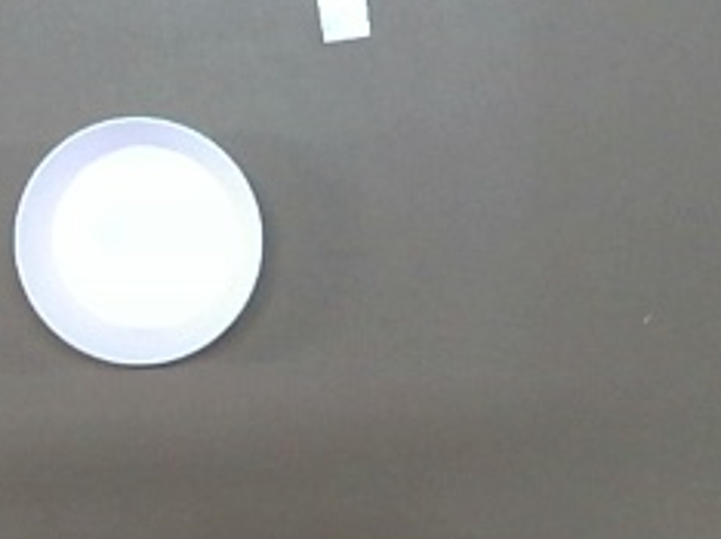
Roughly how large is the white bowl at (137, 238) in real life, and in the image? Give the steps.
Physical size ≈ 12.3 cm
Edges: (137, 118), (137, 364)
Size in the image = 364 - 118 = 246 px
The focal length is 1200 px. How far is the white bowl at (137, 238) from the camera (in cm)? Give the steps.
Distance = focal length · physical size / size in the image = 1200 · 12.3 / 246 = 60.0 cm
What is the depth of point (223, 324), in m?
0.58
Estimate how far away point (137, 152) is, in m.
0.61
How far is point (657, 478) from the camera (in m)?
0.61
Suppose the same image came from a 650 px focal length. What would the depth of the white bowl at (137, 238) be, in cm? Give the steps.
Distance = focal length · physical size / size in the image = 650 · 12.3 / 246 = 32.5 cm
